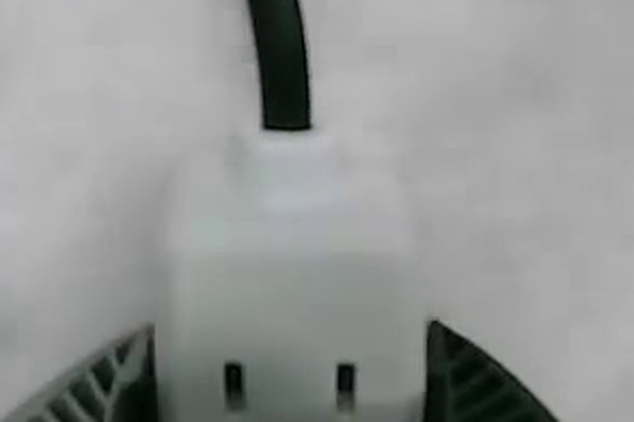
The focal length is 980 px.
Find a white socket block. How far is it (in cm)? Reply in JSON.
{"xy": [294, 324], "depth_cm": 10.4}
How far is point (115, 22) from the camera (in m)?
0.096
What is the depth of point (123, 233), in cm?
10.8
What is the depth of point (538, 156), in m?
0.104
